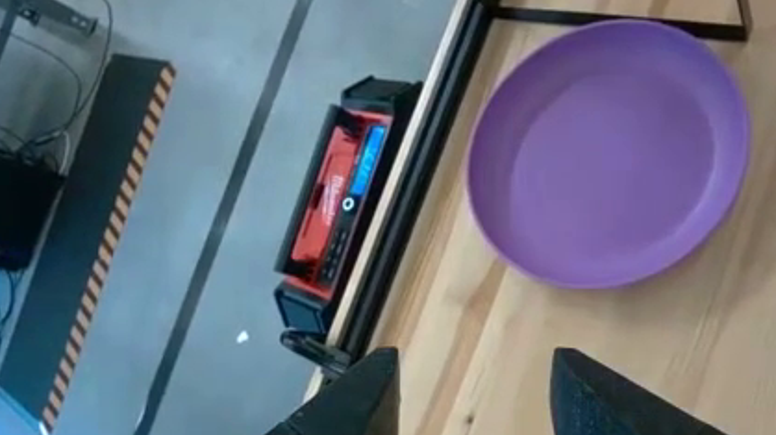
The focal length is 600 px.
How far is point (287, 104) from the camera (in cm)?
192.7
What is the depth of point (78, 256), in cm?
234.0
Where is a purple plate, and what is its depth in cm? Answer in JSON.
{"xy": [612, 134], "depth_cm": 43.8}
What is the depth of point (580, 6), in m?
0.475
